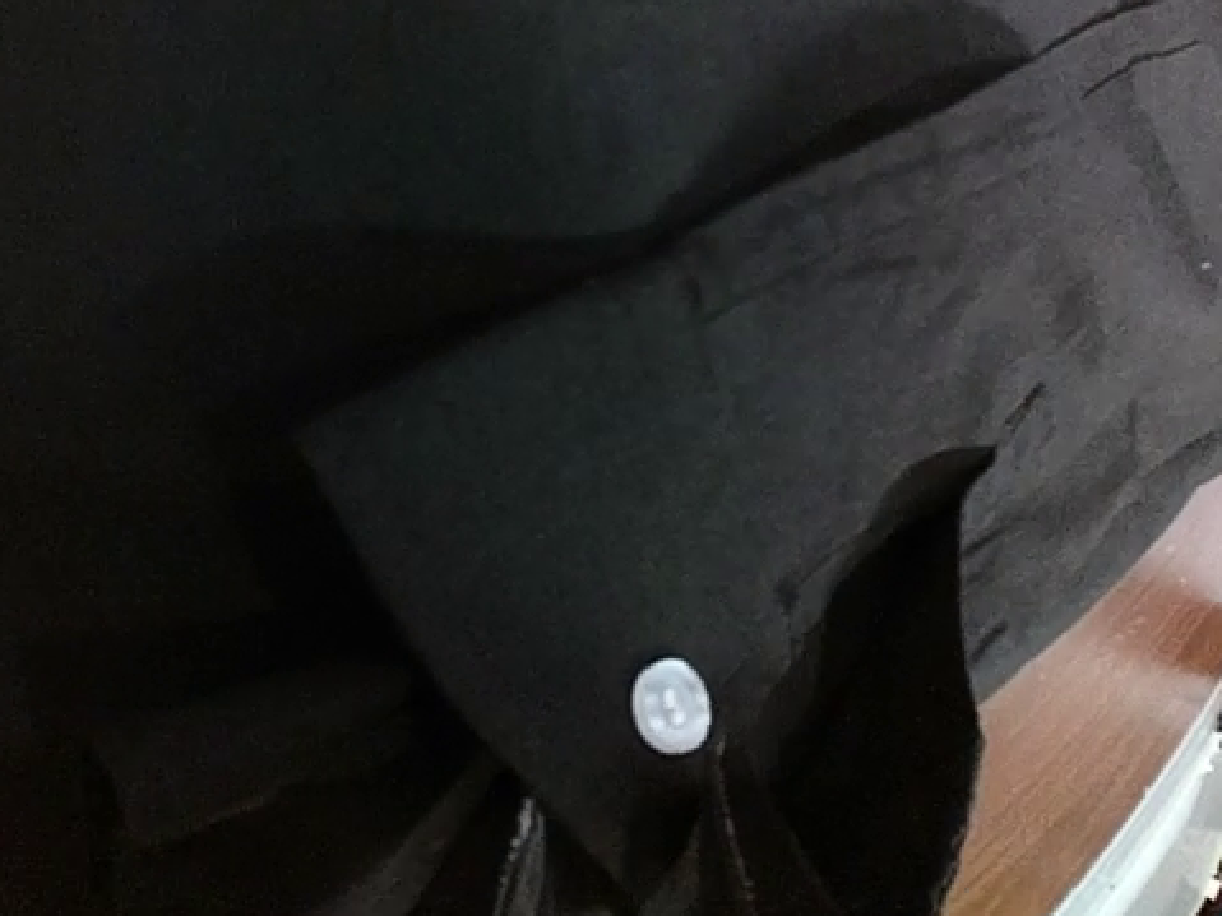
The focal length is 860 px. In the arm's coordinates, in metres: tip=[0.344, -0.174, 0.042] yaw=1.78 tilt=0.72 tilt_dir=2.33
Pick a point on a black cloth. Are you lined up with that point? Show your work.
Black cloth: at (674, 136)
Spot straight below the gripper: (628, 787)
Gap right in the picture ~ 0.029 m
Gap up in the picture ~ 0.082 m
Picture right, in the arm's axes = (cos(yaw), sin(yaw)) = (cos(1.78), sin(1.78)) = (-0.208, 0.978)
Picture up, in the arm's axes = (-sin(yaw), cos(yaw)) = (-0.978, -0.208)
Move = gap right * picture right + gap up * picture up = 0.029 * (-0.208, 0.978) + 0.082 * (-0.978, -0.208) = (-0.086, 0.011) m
Target = tip + move = (0.344, -0.174) + (-0.086, 0.011) = (0.258, -0.163) m
Distance to move = sqrt((-0.086)**2 + 0.011**2) = 0.087 m
Lined up (within 0.02 m)? 0.087 >= 0.02, so no
